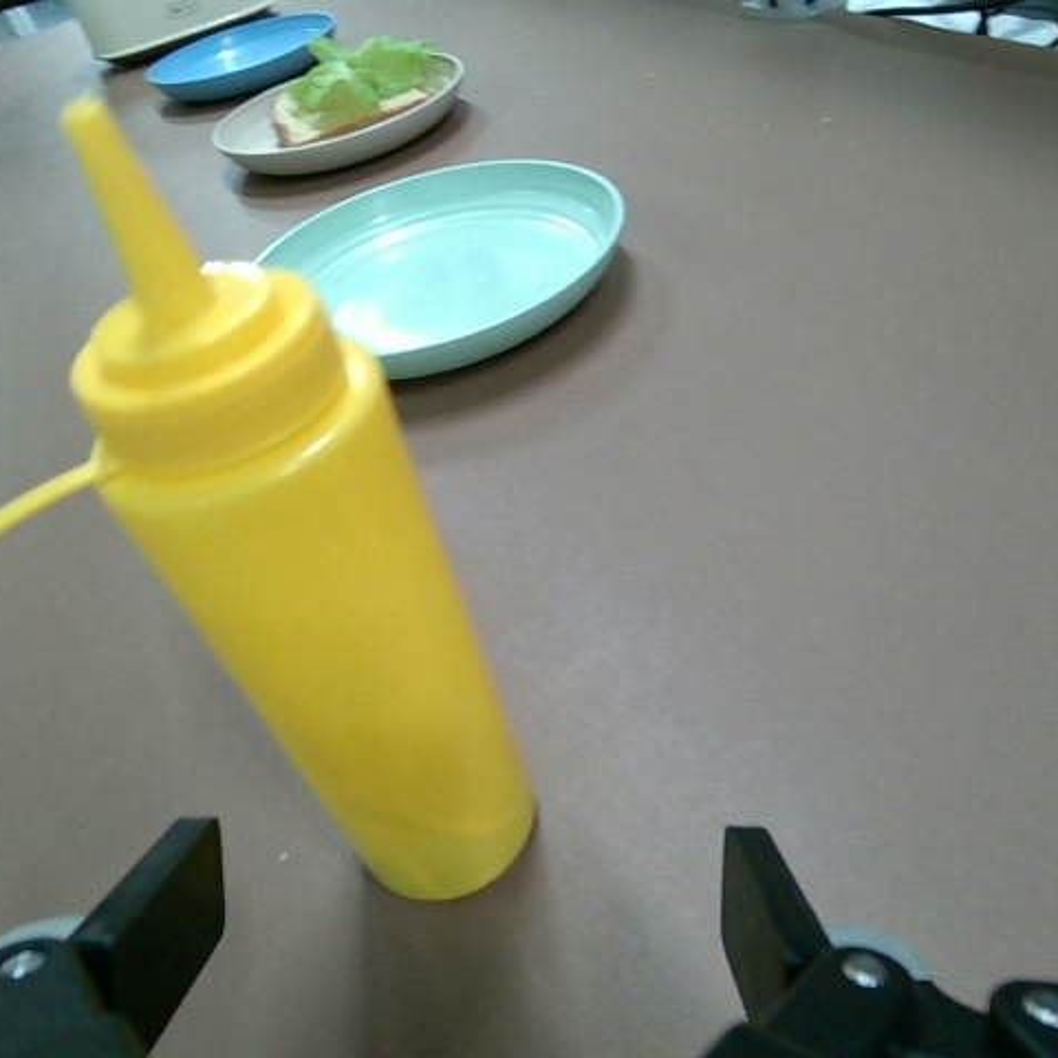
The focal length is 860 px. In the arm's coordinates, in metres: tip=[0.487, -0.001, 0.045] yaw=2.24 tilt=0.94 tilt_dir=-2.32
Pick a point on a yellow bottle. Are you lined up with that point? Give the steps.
Yellow bottle: at (258, 474)
Going straight down, the gripper lands at: (539, 947)
Offset right in the image ~ -0.010 m
Offset up in the image ~ 0.014 m
Image right, in the arm's axes = (cos(yaw), sin(yaw)) = (cos(2.24), sin(2.24)) = (-0.620, 0.784)
Image up, in the arm's axes = (-sin(yaw), cos(yaw)) = (-0.784, -0.620)
Move = offset right * image right + offset up * image up = -0.010 * (-0.620, 0.784) + 0.014 * (-0.784, -0.620) = (-0.005, -0.017) m
Goal = tip + move = (0.487, -0.001) + (-0.005, -0.017) = (0.482, -0.018) m
Length of the move = sqrt((-0.005)**2 + (-0.017)**2) = 0.018 m
Lined up (within 0.02 m)? 0.018 < 0.02, so yes
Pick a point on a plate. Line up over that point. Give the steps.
Plate: at (439, 265)
Going straight down, the gripper lands at: (539, 947)
Offset right in the image ~ -0.046 m
Offset up in the image ~ 0.348 m
Image right, in the arm's axes = (cos(yaw), sin(yaw)) = (cos(2.24), sin(2.24)) = (-0.620, 0.784)
Image up, in the arm's axes = (-sin(yaw), cos(yaw)) = (-0.784, -0.620)
Move = offset right * image right + offset up * image up = -0.046 * (-0.620, 0.784) + 0.348 * (-0.784, -0.620) = (-0.244, -0.252) m
Goal = tip + move = (0.487, -0.001) + (-0.244, -0.252) = (0.243, -0.253) m
Length of the move = sqrt((-0.244)**2 + (-0.252)**2) = 0.351 m
Lined up before the move (within 0.02 m)? 0.351 >= 0.02, so no
